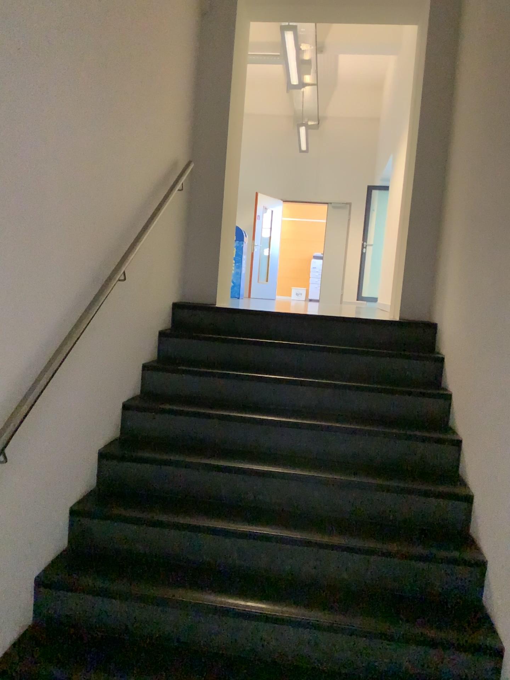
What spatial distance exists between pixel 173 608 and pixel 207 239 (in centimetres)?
253

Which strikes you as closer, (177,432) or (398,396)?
(177,432)

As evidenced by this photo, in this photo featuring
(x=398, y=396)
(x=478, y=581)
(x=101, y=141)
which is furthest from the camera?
(x=398, y=396)

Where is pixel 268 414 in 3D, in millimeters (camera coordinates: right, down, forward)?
(73, 421, 2902)

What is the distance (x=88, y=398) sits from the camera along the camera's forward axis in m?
2.40

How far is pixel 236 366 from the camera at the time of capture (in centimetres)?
321

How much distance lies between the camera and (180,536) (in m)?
2.30

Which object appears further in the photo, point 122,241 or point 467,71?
point 467,71

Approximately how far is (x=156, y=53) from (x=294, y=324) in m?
1.70

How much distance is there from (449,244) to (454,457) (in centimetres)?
126

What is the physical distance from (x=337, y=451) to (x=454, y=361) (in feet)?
2.54

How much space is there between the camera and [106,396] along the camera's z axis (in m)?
2.63

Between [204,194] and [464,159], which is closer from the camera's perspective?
[464,159]

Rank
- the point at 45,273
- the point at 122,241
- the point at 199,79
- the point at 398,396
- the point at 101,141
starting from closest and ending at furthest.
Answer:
1. the point at 45,273
2. the point at 101,141
3. the point at 122,241
4. the point at 398,396
5. the point at 199,79

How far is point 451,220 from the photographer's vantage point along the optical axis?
3203 millimetres

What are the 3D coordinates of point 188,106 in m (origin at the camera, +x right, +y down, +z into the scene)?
(-0.42, -1.44, 3.59)

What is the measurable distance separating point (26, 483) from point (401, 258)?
2705mm

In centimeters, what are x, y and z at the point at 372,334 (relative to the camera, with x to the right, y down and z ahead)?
(71, 1, 338)

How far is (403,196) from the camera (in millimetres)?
3721

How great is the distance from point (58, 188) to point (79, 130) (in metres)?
0.28

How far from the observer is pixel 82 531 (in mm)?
2283

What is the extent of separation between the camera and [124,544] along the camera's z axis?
7.48 feet

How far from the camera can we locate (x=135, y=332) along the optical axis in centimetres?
298
